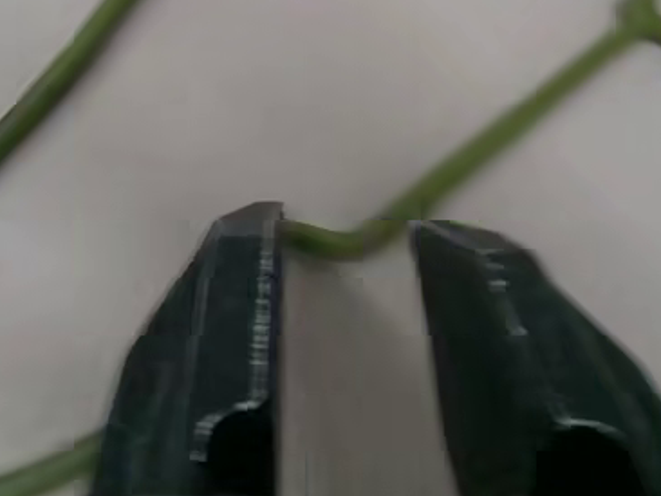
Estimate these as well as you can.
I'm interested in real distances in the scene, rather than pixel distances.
Work out how far the point at [121, 202] is from the point at [613, 107]. Roughly is fine. Tell me briefly.
=> Roughly 0.09 m in a straight line.
Can you tell how far the point at [174, 298] is from the camera? Roughly is fine. Tell me briefly.
=> 0.07 m from the camera.
How far from the camera would you say the point at [71, 154] is? Roughly is fine. Tell me briefly.
=> Estimated at 0.11 m.
Quick one: depth of the point at [257, 269]? Roughly is fine. Tell me briefly.
=> That's 0.08 m.
In terms of depth, which comes first from the camera: the point at [613, 107] or the point at [121, 202]? Tell me briefly.
=> Going with the point at [121, 202].
How far from the point at [257, 269] is the point at [468, 110]? Roughly is fine. Tell me briefly.
=> About 0.07 m, straight-line.
Please report the distance between the lens and the point at [468, 110]. Roughly is fine. Tell me briefly.
=> Around 0.13 m.
How far away does the point at [499, 136] sit from the point where this was shot? Roughly is fine. Tell me briefly.
=> Its depth is about 0.13 m.
